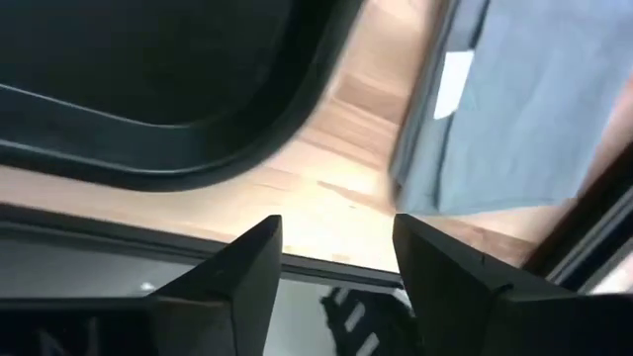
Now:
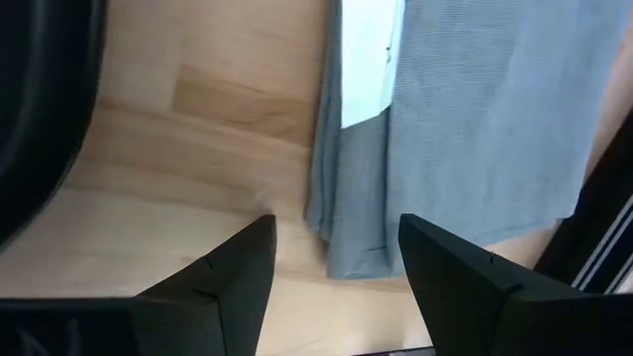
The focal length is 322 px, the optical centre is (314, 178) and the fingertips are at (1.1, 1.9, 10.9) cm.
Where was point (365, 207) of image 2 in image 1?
[427, 166]
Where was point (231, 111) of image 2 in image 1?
[363, 100]
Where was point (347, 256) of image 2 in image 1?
[412, 197]
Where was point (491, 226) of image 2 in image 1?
[508, 195]
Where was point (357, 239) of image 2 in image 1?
[419, 187]
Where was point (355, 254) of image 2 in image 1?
[417, 196]
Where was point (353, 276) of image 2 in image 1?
[412, 210]
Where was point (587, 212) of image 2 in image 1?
[592, 204]
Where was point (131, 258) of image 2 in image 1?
[293, 176]
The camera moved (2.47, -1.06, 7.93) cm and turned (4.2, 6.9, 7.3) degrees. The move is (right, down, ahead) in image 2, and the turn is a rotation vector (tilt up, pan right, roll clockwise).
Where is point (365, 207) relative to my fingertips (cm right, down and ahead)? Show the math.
Same point in image 1: (427, 166)
Lens distortion: small
Without the rotation = (427, 166) rotated by (-4.2, -6.9, -7.3) degrees = (384, 178)
Shift in y = 178 - 207 = -29 px
Pixels from centre = 178 - 178 = 0 px
Depth = (focal length · move down - pixels from centre · move ahead) / shift = (322 · (-1.06) - 0 · 7.93) / (-29) = (-341.32 - 0) / (-29) = -341.32 / (-29) = 11.8 cm
Right of the camera = (x - centre x) · depth / focal length = (365 - 314) · 11.8 / 322 = 1.9 cm
Down from the camera = (y - centre y) · depth / focal length = (207 - 178) · 11.8 / 322 = 1.1 cm
Offset = (right, down, depth) - fingertips = (1.9, 1.1, 11.8) - (1.1, 1.9, 10.9) = (0.8, -0.8, 0.9) cm
If I closed now, would that point be between the fingertips? maybe
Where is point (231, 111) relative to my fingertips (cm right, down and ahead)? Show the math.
Same point in image 1: (363, 100)
Lens distortion: small
Without the rotation = (363, 100) rotated by (-4.2, -6.9, -7.3) degrees = (315, 122)
Shift in x = 315 - 231 = 84 px
Pixels from centre = 315 - 314 = 1 px
Depth = (focal length · move right - pixels from centre · move ahead) / shift = (322 · 2.47 - 1 · 7.93) / 84 = (795.34 - 7.93) / 84 = 787.41 / 84 = 9.4 cm
Right of the camera = (x - centre x) · depth / focal length = (231 - 314) · 9.4 / 322 = -2.4 cm
Down from the camera = (y - centre y) · depth / focal length = (111 - 178) · 9.4 / 322 = -2.0 cm
Offset = (right, down, depth) - fingertips = (-2.4, -2.0, 9.4) - (1.1, 1.9, 10.9) = (-3.5, -3.9, -1.5) cm
If I closed now, would that point be between the fingertips? no
